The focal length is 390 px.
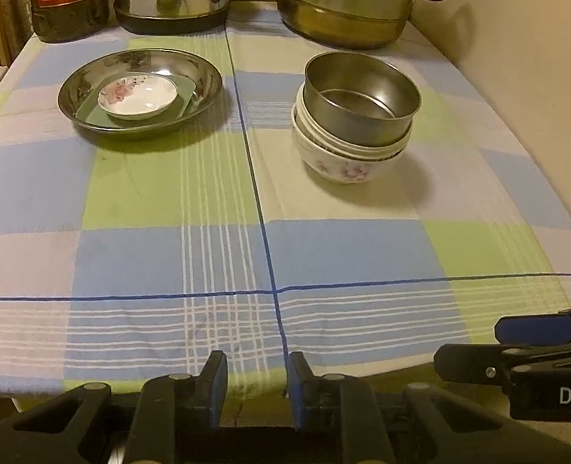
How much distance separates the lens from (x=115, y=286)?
30.4 centimetres

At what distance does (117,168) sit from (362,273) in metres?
0.279

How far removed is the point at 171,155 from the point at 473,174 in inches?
15.20

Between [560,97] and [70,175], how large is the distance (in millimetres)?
694

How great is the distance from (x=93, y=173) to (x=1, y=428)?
37.3 cm

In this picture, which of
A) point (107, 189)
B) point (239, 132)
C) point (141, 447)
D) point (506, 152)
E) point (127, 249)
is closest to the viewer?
point (141, 447)

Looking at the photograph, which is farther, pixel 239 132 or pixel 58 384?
pixel 239 132

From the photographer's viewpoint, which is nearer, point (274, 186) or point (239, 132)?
point (274, 186)

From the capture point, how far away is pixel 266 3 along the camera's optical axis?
760mm

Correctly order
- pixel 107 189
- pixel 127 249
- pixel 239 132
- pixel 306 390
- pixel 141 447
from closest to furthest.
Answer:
pixel 141 447 < pixel 306 390 < pixel 127 249 < pixel 107 189 < pixel 239 132

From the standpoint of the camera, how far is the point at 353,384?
0.321 ft

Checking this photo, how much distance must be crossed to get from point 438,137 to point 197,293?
0.404 meters

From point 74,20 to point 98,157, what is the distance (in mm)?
379

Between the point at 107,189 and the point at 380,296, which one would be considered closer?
the point at 380,296

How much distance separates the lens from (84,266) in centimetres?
31.0

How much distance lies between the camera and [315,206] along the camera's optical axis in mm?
396

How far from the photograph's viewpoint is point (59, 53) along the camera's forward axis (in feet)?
1.789

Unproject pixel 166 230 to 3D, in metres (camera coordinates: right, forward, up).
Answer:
(-0.111, 0.350, 0.002)

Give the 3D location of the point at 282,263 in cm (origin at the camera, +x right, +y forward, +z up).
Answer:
(-0.3, 34.7, -2.8)

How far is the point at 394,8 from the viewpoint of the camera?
590mm

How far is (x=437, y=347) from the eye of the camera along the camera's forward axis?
1.028 feet

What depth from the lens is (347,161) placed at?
0.351 metres

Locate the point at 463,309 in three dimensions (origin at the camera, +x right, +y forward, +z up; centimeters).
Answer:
(17.3, 34.1, -7.2)
